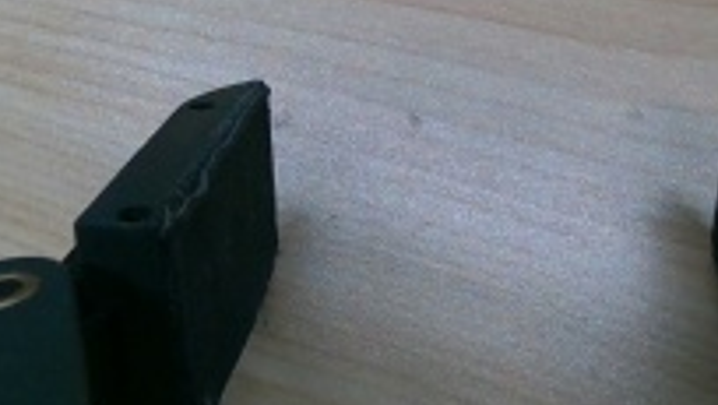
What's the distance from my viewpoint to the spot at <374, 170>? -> about 11.1 cm
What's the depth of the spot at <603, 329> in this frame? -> about 10.0 cm
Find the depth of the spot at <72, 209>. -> about 11.3 cm
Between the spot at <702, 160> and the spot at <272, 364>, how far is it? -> about 6.6 cm
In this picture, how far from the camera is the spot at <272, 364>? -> about 10.2 cm
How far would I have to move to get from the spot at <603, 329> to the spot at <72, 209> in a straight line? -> about 7.5 cm
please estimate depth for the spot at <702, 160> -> about 10.7 cm
